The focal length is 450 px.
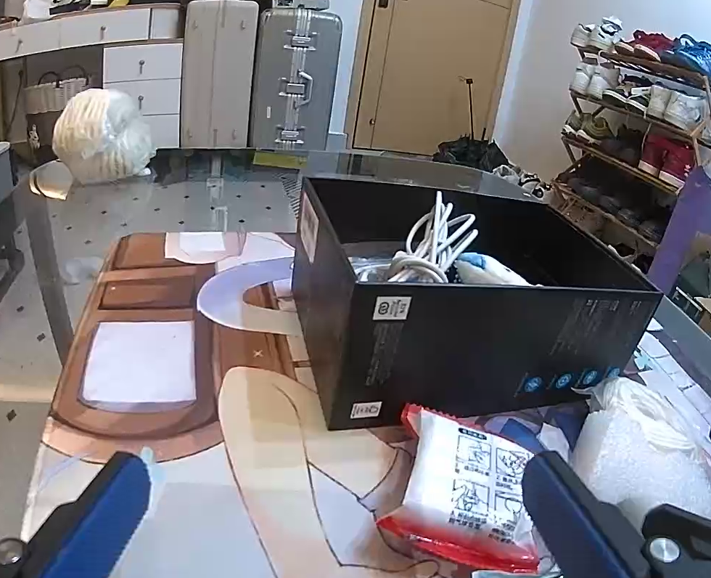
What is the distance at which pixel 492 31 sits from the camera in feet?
7.39

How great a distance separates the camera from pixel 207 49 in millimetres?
1567

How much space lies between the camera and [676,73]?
115.3 cm

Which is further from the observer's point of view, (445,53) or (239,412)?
(445,53)

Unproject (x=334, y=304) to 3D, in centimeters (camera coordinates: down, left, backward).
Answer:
(0.6, 0.8, -17.6)

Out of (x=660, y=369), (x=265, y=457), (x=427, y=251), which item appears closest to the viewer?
(x=265, y=457)

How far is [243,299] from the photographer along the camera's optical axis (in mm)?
262

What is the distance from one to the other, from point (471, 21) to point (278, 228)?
248.9 centimetres

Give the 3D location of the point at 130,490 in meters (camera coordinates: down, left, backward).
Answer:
(0.048, 0.054, -0.089)

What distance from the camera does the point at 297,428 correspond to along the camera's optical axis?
0.18 meters

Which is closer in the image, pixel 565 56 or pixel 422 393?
pixel 422 393

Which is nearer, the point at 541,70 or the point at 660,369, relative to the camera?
the point at 660,369

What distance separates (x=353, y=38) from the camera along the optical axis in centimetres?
213.0

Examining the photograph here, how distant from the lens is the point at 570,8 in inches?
72.97

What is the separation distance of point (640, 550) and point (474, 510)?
7.9 cm

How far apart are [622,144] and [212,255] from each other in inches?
68.45

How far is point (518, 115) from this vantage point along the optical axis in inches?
94.96

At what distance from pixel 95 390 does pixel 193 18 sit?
1.82 meters

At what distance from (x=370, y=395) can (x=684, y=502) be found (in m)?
0.15

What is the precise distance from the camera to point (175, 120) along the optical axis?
5.626ft

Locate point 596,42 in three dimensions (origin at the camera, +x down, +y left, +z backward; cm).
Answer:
(-103.4, -99.3, -143.9)

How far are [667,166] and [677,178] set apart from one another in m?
0.06

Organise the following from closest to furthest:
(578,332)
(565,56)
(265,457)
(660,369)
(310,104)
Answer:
(265,457)
(578,332)
(660,369)
(310,104)
(565,56)
